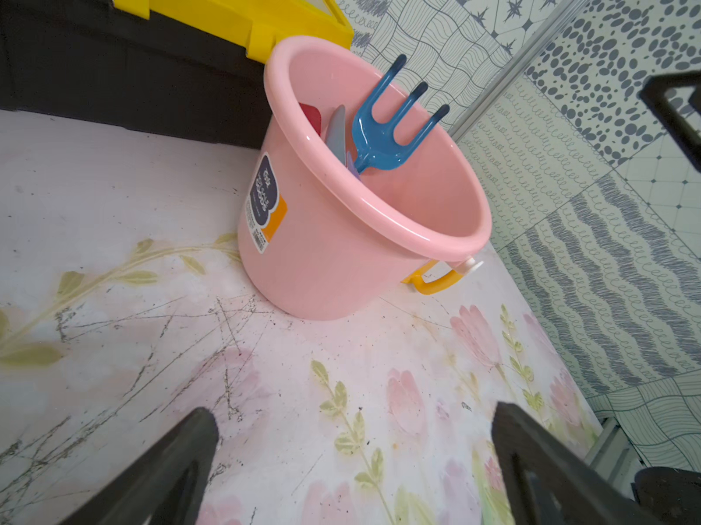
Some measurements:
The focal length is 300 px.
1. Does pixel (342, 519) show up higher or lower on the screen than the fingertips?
Lower
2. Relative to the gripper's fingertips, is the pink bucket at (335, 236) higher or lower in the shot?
Higher
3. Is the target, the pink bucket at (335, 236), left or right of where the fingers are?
Left
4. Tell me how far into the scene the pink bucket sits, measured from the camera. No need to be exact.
20 centimeters
